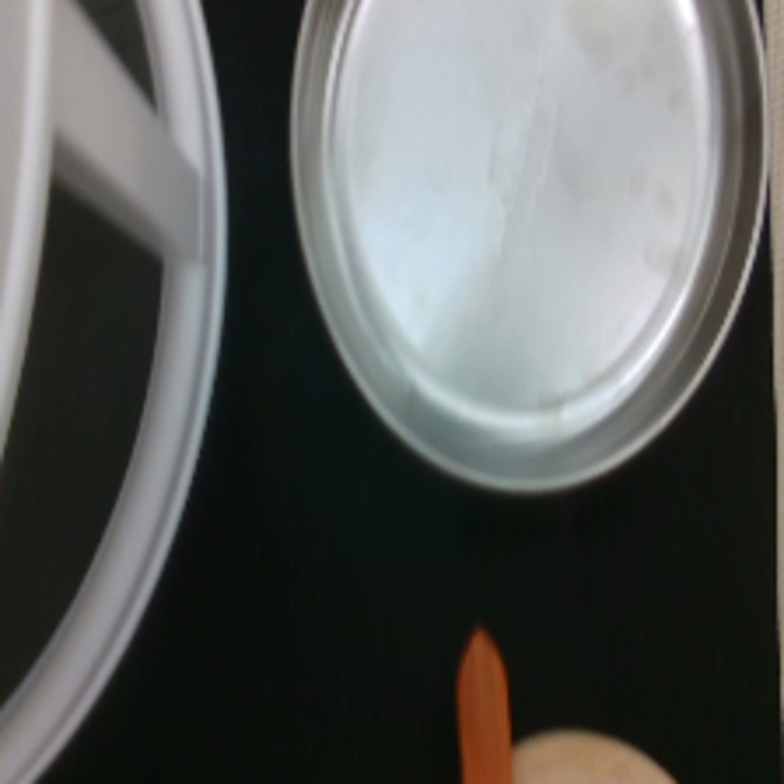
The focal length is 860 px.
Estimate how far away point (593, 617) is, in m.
0.309
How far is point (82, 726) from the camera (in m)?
0.307
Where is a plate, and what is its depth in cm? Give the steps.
Location: (537, 236)
Opposite edges: (302, 246), (754, 246)
Apparent size = 754 − 302 = 452 px
Real size ≈ 16.1 cm
Distance from the camera = focal length × real size / apparent size = 860 × 16.1 / 452 = 30.6 cm
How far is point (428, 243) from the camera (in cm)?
31.2
